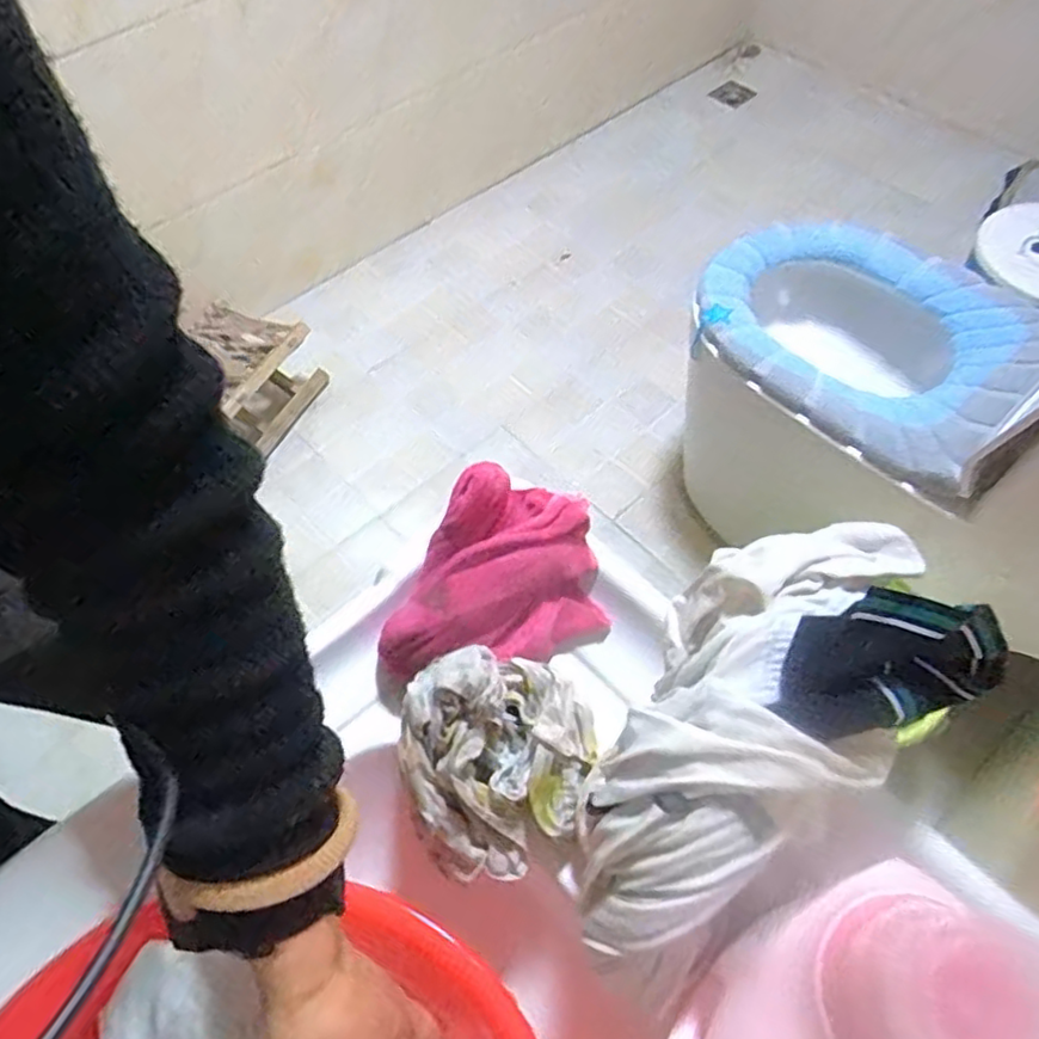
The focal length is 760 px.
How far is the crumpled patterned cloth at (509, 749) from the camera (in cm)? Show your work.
Edges: (473, 645), (473, 880)
True span ≈ 13.3 cm
Span in the image = 880 - 645 = 235 px
Depth = focal length · true span / span in the image = 760 · 13.3 / 235 = 43.0 cm
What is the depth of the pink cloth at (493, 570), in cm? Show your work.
Edges: (586, 501), (390, 708)
True span ≈ 17.8 cm
Span in the image = √((586 - 390)² + (708 - 501)²) = 285 px
Depth = focal length · true span / span in the image = 760 · 17.8 / 285 = 47.5 cm
